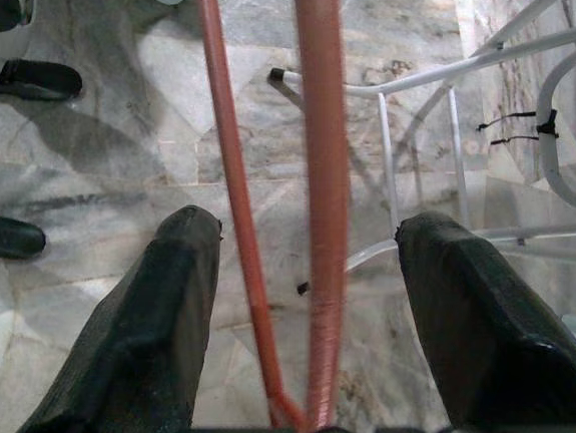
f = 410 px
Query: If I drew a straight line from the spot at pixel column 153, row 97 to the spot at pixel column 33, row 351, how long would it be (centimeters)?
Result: About 51.7 cm.
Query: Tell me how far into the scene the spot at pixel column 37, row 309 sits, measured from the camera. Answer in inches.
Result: Somewhere near 28.0 in.
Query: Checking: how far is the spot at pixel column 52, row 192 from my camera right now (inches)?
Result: Its depth is about 28.1 in.
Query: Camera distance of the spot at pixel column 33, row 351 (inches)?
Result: Looks like 28.0 in.
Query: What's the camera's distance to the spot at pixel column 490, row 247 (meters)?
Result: Roughly 0.076 m from the viewpoint.
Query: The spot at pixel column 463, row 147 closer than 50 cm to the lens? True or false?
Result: false
